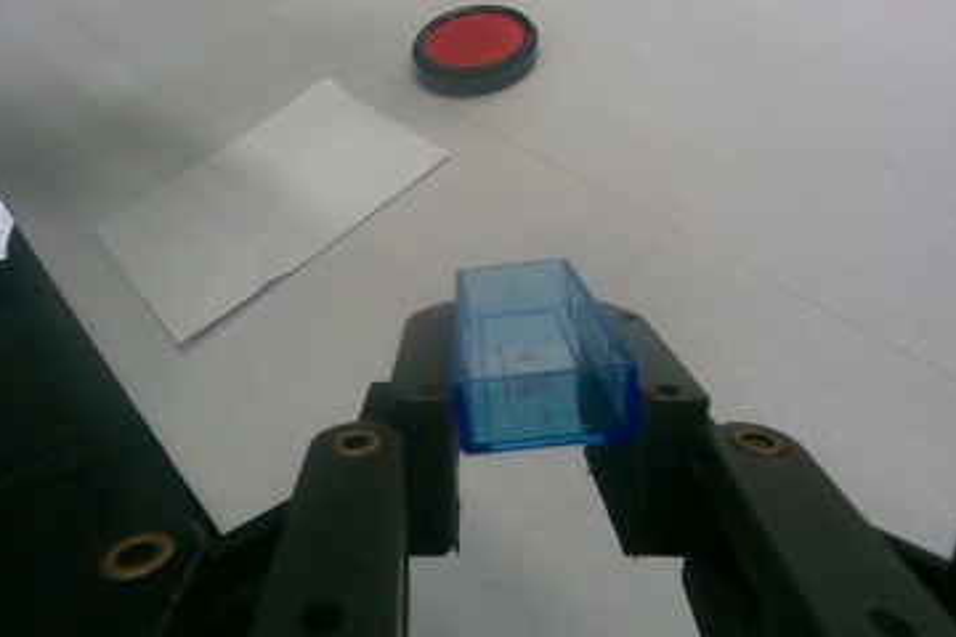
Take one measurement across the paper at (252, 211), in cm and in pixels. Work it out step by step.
Actual size ≈ 14.4 cm
Edge pixels: (138, 285), (390, 123)
Size in pixels = √((390 - 138)² + (285 - 123)²) = 300 px
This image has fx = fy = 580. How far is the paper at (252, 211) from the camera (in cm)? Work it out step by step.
Distance from the camera = focal length · actual size / size in pixels = 580 · 14.4 / 300 = 27.8 cm
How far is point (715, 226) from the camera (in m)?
0.232
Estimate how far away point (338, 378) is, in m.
0.216
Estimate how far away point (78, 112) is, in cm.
34.8
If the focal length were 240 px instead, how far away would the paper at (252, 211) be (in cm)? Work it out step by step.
Distance from the camera = focal length · actual size / size in pixels = 240 · 14.4 / 300 = 11.5 cm
